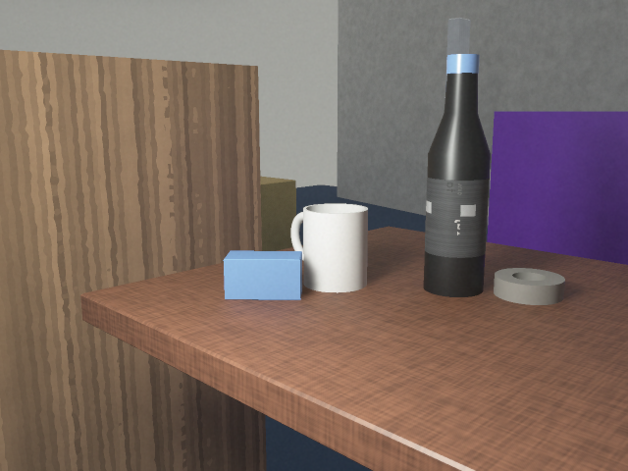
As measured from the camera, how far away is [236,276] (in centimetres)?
58.5

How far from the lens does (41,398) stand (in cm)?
93.2

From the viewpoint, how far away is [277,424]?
5.509ft

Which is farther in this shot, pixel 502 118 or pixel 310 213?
pixel 502 118

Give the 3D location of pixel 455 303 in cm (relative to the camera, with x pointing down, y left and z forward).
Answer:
(6.5, -13.5, 57.7)

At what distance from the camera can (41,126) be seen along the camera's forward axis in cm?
87.5

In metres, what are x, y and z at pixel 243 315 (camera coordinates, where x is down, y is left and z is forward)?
(0.072, 0.063, 0.546)

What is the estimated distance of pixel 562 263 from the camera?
2.385 feet

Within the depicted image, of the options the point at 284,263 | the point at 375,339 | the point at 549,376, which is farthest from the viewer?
the point at 284,263

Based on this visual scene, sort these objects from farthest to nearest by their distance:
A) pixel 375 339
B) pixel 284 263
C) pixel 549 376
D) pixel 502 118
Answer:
pixel 502 118 → pixel 284 263 → pixel 375 339 → pixel 549 376

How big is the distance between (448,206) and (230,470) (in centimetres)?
87.7

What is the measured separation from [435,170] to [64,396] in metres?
0.71

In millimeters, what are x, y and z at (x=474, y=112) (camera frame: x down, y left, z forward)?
(-117, -152, 578)

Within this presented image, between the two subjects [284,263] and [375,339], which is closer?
[375,339]

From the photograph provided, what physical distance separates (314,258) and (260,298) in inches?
2.74

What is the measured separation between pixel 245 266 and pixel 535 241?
749 millimetres

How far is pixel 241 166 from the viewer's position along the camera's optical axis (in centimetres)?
114.6

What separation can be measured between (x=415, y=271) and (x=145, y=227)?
51.6cm

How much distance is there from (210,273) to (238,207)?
1.566 feet

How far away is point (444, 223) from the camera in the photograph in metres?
0.59

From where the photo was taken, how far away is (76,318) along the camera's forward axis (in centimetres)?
95.3

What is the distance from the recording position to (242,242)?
1.17m
